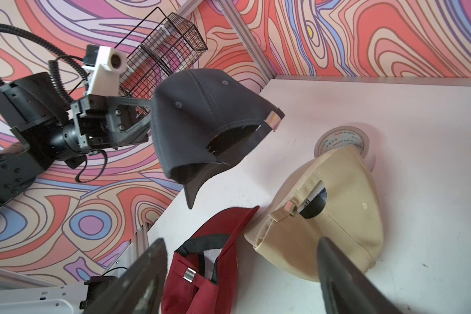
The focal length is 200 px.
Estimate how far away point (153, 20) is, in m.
0.61
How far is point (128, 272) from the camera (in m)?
0.07
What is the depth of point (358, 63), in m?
0.52
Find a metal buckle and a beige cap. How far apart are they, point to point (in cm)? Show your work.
Metal buckle: at (190, 273), depth ≈ 39.9 cm
Beige cap: at (284, 235), depth ≈ 29.1 cm
Difference in the image plane ≈ 20.3 cm
Depth difference = 39.9 − 29.1 = 10.8 cm
Distance = √(difference in the image plane² + depth difference²) = √(20.3² + 10.8²) = 23.0 cm
